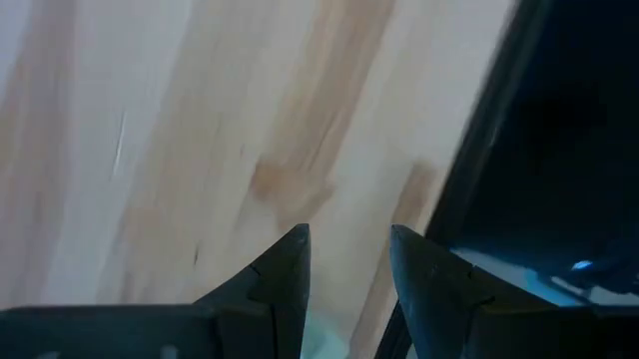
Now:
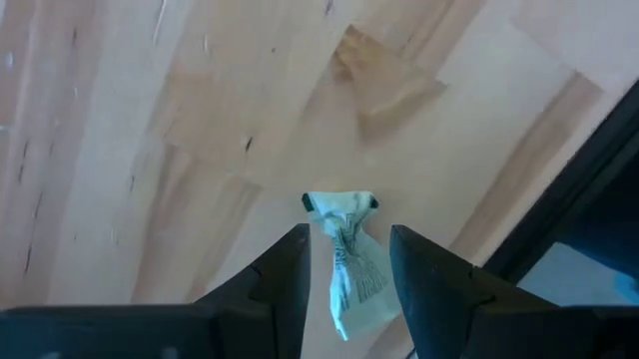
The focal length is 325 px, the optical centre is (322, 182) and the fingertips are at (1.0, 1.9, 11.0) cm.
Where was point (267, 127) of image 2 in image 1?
[208, 240]
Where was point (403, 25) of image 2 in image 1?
[299, 150]
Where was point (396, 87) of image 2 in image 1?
[300, 193]
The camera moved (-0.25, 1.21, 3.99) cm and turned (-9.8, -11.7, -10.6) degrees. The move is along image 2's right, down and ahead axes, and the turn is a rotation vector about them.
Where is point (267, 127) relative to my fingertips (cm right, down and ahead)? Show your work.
Same point in image 1: (208, 240)
Lens distortion: small
With the camera's turn undone = (208, 240) rotated by (9.8, 11.7, 10.6) degrees = (276, 168)
Shift in y = 168 - 127 = 41 px
Pixels from centre = 168 - 182 = -14 px
Depth = (focal length · move down - pixels from centre · move ahead) / shift = (325 · 1.21 - (-14) · 3.99) / 41 = (393.25 - (-55.86)) / 41 = 449.11 / 41 = 11.0 cm
Right of the camera = (x - centre x) · depth / focal length = (267 - 322) · 11.0 / 325 = -1.9 cm
Down from the camera = (y - centre y) · depth / focal length = (127 - 182) · 11.0 / 325 = -1.9 cm
Offset = (right, down, depth) - fingertips = (-1.9, -1.9, 11.0) - (1.0, 1.9, 11.0) = (-2.9, -3.8, 0.0) cm
Between the fingers? no
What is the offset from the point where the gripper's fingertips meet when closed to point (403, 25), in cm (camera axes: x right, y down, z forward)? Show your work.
Same point in image 1: (299, 150)
Lens distortion: small
With the camera's turn undone = (299, 150) rotated by (9.8, 11.7, 10.6) degrees = (378, 94)
Shift in y = 94 - 25 = 69 px
Pixels from centre = 94 - 182 = -88 px
Depth = (focal length · move down - pixels from centre · move ahead) / shift = (325 · 1.21 - (-88) · 3.99) / 69 = (393.25 - (-351.12)) / 69 = 744.37 / 69 = 10.8 cm
Right of the camera = (x - centre x) · depth / focal length = (403 - 322) · 10.8 / 325 = 2.7 cm
Down from the camera = (y - centre y) · depth / focal length = (25 - 182) · 10.8 / 325 = -5.2 cm
Offset = (right, down, depth) - fingertips = (2.7, -5.2, 10.8) - (1.0, 1.9, 11.0) = (1.7, -7.1, -0.2) cm
Between the fingers? no
